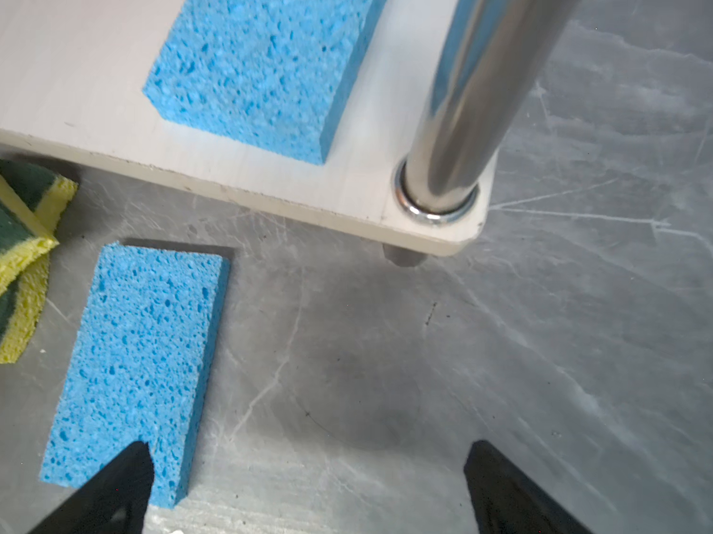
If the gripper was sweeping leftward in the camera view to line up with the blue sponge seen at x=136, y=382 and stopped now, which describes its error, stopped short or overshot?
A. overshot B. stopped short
B. stopped short
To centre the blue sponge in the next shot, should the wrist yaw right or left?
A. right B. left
B. left
